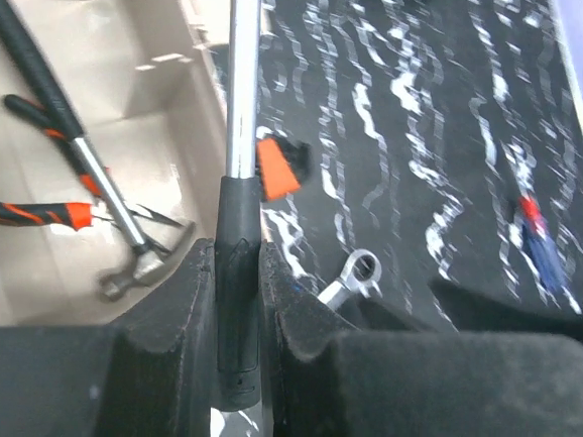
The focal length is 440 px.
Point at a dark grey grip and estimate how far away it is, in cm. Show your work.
Pixel: (237, 229)
Opposite edges: (236, 410), (237, 179)
Apparent span = sqrt((237 - 236)^2 + (410 - 179)^2) = 231 px
Physical span: about 7.1 cm
Distance from the camera = focal length * physical span / apparent span = 440 * 7.1 / 231 = 13.5 cm
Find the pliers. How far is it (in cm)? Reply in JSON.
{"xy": [74, 214], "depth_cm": 31.2}
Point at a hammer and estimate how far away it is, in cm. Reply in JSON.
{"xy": [148, 267], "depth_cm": 31.8}
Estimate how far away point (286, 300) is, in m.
0.09
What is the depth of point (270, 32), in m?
0.40
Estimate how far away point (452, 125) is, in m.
0.45
